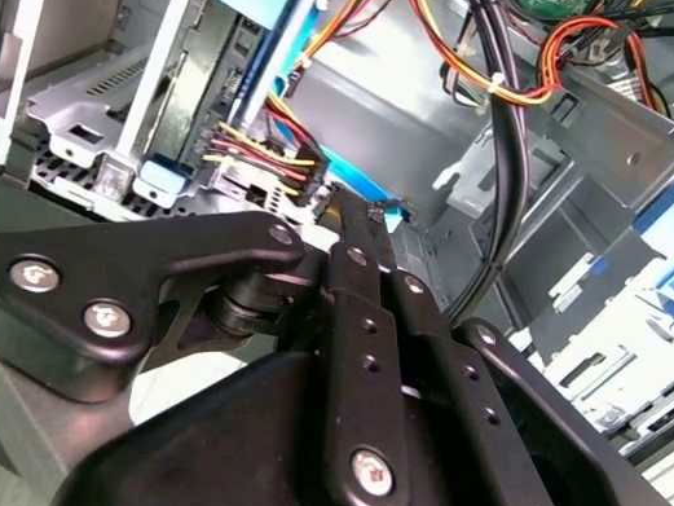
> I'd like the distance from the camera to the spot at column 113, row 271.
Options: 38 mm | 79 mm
79 mm
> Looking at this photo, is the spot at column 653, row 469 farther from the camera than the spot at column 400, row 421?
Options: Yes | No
Yes
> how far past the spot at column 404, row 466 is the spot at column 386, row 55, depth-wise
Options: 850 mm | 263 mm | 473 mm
263 mm
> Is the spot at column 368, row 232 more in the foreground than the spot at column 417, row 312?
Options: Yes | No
No
